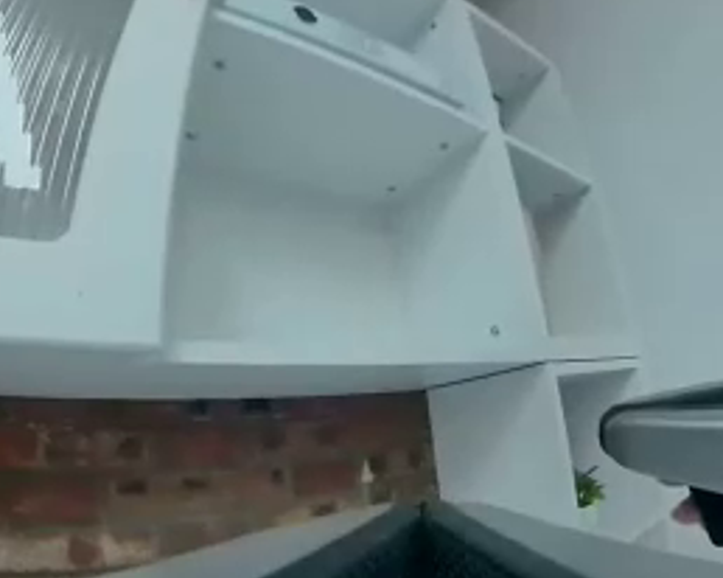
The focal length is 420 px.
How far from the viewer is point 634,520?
0.591m

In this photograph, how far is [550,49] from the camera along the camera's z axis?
3.732ft

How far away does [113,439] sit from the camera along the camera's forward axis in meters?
0.502

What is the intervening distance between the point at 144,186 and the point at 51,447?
0.405m

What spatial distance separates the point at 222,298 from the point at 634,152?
988 millimetres

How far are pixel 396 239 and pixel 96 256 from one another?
0.548 meters

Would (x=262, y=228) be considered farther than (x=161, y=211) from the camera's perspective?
Yes

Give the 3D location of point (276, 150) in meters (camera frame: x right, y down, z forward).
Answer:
(-0.120, -0.190, 0.570)

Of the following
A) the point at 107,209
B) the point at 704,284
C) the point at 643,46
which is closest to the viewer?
the point at 107,209

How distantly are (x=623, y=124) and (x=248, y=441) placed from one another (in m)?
1.107

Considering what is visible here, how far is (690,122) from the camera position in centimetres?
77.2

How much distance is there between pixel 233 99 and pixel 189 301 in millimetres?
249

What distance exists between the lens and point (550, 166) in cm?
64.6

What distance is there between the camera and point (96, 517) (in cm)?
46.1

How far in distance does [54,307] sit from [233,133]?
37.4 centimetres

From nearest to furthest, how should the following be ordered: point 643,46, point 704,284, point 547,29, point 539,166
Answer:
point 539,166 → point 704,284 → point 643,46 → point 547,29

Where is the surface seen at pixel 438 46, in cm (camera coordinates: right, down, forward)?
(13.3, -45.2, 71.5)

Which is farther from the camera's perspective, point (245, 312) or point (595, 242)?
point (595, 242)

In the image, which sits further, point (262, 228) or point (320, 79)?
point (262, 228)

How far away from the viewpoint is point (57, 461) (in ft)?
1.500

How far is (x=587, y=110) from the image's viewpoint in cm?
101.7

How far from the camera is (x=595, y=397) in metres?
0.704

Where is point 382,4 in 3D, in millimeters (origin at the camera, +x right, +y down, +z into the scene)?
(26, -524, 697)
